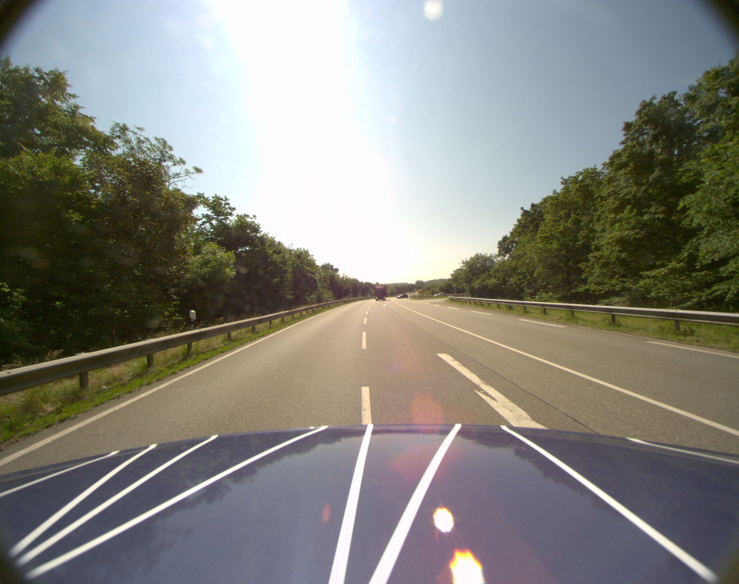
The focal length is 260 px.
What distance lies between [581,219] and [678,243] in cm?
1399

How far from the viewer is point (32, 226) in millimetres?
8015

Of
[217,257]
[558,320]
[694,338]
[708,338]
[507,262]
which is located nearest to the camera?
[694,338]

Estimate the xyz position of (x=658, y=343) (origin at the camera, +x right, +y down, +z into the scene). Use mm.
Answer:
(7929, 1333, 7147)

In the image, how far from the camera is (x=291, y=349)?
25.7 ft

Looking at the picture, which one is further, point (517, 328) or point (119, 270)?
point (517, 328)

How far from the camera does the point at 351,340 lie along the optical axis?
915cm

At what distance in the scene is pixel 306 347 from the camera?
8.25m

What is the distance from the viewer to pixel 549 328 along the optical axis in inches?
405

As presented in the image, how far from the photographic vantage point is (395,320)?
1488 cm

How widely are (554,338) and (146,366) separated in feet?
36.9

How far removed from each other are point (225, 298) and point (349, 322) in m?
8.36

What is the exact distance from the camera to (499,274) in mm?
43546

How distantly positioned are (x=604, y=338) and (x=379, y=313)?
13872 millimetres

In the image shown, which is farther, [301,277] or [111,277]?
[301,277]

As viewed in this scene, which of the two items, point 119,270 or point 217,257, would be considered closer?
point 119,270

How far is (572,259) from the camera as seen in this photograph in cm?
3166

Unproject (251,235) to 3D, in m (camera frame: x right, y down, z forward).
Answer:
(-9.74, -4.83, 21.09)

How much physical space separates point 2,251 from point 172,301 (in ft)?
19.1

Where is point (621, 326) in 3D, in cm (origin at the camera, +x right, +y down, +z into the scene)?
(895, 112, 928)

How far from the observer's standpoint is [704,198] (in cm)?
861

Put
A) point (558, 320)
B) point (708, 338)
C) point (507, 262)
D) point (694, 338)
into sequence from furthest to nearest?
point (507, 262) > point (558, 320) > point (708, 338) > point (694, 338)

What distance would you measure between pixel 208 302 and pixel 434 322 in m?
14.4
